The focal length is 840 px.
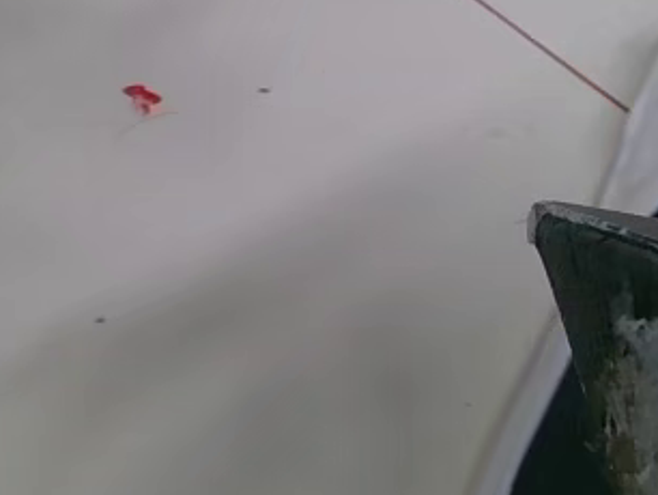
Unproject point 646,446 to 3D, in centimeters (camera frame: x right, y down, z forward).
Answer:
(2.8, 1.8, 8.4)

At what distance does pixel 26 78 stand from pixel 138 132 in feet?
0.141

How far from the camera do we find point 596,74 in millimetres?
303

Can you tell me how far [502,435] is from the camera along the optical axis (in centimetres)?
21.6

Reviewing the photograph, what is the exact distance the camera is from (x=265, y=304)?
8.96 inches

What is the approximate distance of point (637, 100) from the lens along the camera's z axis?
29.3 centimetres

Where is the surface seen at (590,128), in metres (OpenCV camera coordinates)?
(0.083, -0.039, 0.287)

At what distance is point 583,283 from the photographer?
97mm

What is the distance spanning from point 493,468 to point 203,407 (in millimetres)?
70

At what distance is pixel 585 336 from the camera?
97mm

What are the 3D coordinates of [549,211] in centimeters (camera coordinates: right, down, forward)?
(2.6, -0.4, 10.7)

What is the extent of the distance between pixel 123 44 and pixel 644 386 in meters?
0.227

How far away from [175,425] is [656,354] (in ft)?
0.470

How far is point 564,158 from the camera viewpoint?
0.277 metres

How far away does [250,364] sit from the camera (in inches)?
8.55

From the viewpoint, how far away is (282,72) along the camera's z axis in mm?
278
